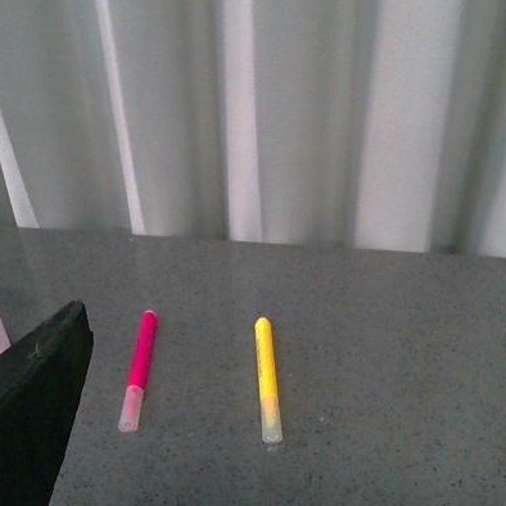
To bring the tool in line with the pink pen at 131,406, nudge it left.
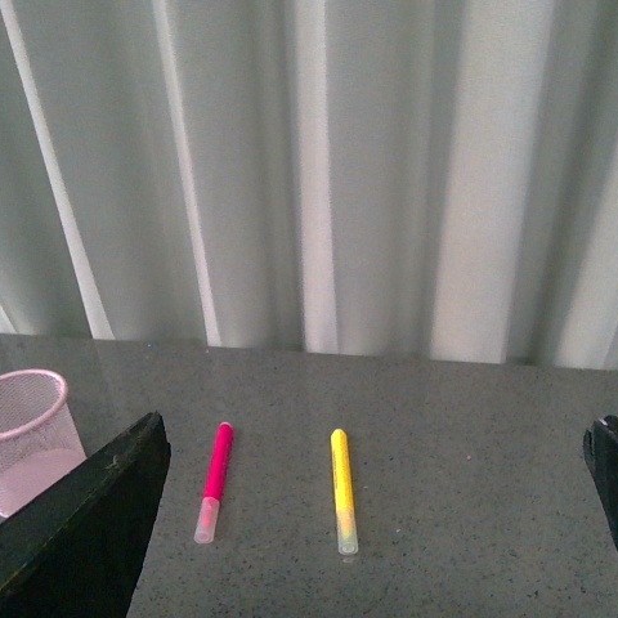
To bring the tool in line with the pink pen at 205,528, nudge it left.
